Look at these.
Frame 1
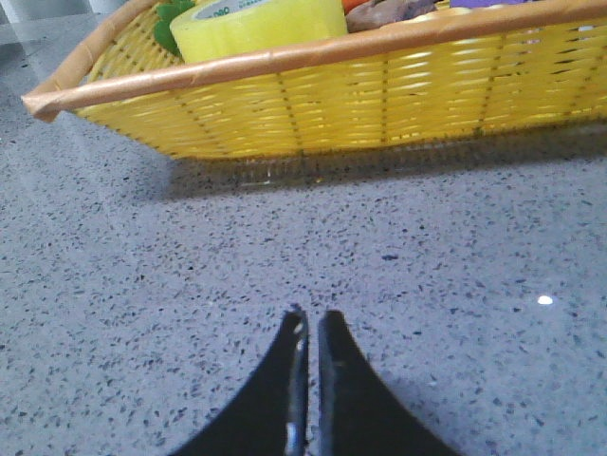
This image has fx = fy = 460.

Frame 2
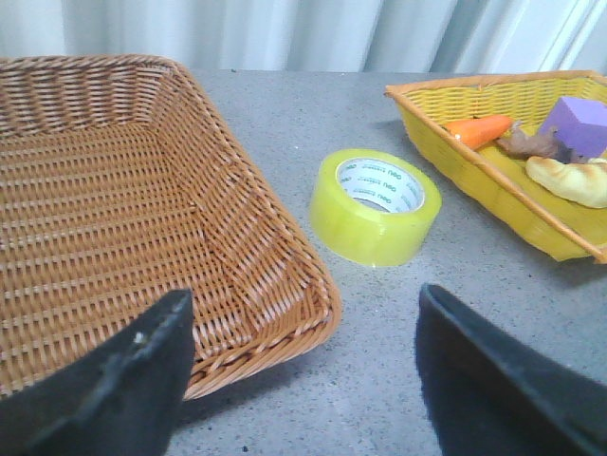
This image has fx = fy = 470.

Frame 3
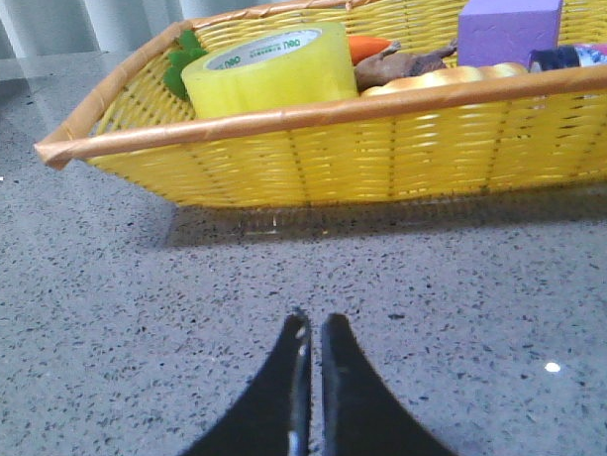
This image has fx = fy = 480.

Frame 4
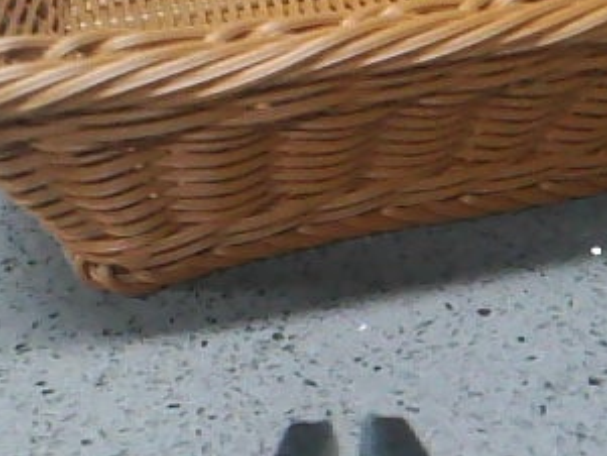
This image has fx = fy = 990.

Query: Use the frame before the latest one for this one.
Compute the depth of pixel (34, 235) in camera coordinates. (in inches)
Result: ~11.1 inches.
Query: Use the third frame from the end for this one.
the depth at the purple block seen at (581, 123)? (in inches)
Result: ~22.3 inches.
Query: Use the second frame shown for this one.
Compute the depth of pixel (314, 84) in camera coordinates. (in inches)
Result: ~25.2 inches.
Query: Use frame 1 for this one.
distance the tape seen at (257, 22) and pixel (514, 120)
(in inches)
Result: ~5.8 inches.
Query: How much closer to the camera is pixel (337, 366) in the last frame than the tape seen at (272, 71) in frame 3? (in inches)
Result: 3.1 inches.
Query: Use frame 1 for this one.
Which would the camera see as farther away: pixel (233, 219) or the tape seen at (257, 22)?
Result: The tape seen at (257, 22).
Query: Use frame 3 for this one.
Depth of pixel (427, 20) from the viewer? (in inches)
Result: ~16.7 inches.
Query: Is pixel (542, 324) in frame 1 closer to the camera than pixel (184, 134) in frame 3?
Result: Yep.
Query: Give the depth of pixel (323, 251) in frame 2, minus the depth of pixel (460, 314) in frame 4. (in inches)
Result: 7.3 inches.
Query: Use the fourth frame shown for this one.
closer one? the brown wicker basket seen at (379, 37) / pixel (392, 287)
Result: The brown wicker basket seen at (379, 37).
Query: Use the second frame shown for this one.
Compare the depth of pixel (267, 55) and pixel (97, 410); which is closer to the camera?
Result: Pixel (97, 410).
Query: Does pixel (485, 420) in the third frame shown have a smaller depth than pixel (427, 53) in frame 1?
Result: Yep.
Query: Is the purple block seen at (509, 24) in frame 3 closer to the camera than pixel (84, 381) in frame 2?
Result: Nope.
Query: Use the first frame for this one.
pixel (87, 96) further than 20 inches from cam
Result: Nope.
